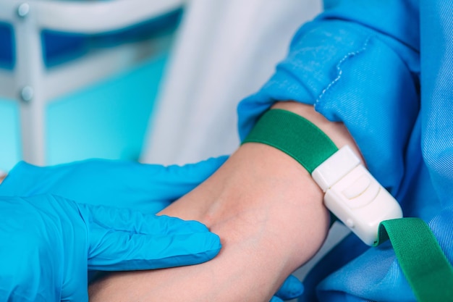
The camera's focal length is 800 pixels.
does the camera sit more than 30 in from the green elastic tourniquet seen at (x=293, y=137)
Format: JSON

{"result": false}

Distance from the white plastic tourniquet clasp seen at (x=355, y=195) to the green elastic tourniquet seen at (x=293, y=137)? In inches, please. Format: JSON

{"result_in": 1.9}

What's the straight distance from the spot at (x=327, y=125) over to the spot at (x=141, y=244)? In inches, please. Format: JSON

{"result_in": 4.9}

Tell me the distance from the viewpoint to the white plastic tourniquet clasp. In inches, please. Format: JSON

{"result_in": 16.9}

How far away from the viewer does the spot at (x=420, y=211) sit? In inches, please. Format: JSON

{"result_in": 17.6}

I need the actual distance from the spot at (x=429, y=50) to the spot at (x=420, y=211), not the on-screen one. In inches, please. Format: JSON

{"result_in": 3.5}

